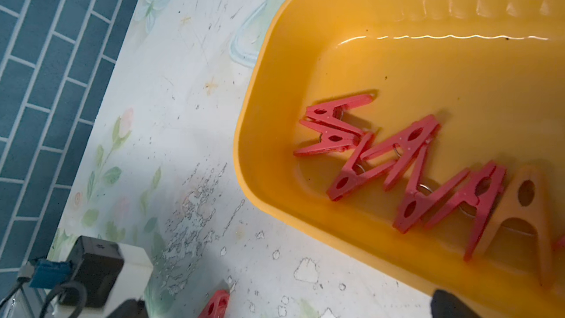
What distance lies between the storage box at (493,3) and the tips of the gripper?
A) 202 mm
B) 136 mm
A
For the next grasp on the orange clothespin at (541,231), shift left or shift right?
A) right
B) left
A
How far off is the clothespins at (402,163) from the hand's fingertips?
A) 590 mm
B) 291 mm
C) 143 mm
C
How deep is the orange clothespin at (541,231) relative to the fingertips, in the gripper's pointing direction?
A) 37 mm
B) 61 mm
B
